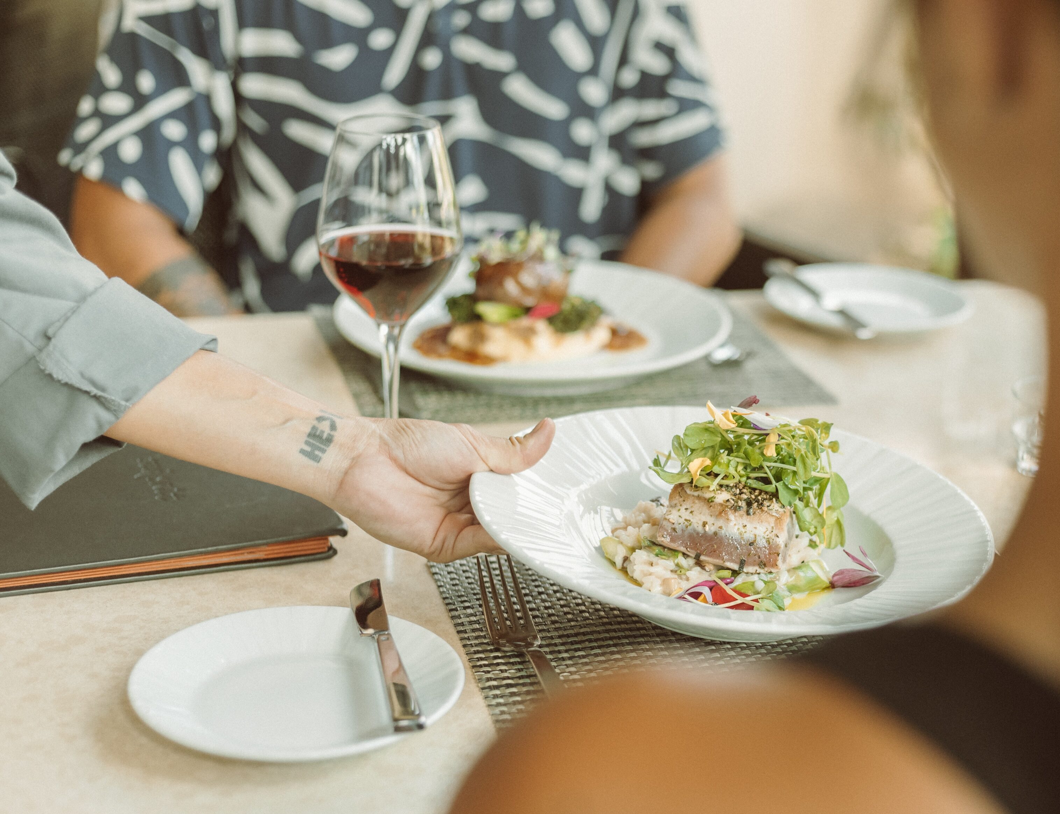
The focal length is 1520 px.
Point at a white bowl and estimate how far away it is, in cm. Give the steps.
Location: (619, 479)
Edge pixels: (471, 496), (992, 555)
Span in pixels = sqrt((992 - 471)^2 + (555 - 496)^2) = 524 px
Real span ≈ 28.6 cm
Distance = focal length * real span / span in pixels = 1520 * 28.6 / 524 = 83.0 cm
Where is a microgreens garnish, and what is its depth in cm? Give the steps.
Location: (765, 464)
Edge pixels: (683, 433), (848, 496)
Span in pixels = sqrt((848 - 683)^2 + (496 - 433)^2) = 177 px
Real span ≈ 9.6 cm
Distance = focal length * real span / span in pixels = 1520 * 9.6 / 177 = 82.4 cm
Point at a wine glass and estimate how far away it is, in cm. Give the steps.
Location: (389, 224)
Edge pixels: (387, 113), (389, 416)
Span in pixels = sqrt((389 - 387)^2 + (416 - 113)^2) = 303 px
Real span ≈ 18.4 cm
Distance = focal length * real span / span in pixels = 1520 * 18.4 / 303 = 92.3 cm
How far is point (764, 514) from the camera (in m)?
0.794
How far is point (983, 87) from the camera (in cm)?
50.9
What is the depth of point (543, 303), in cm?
117.9
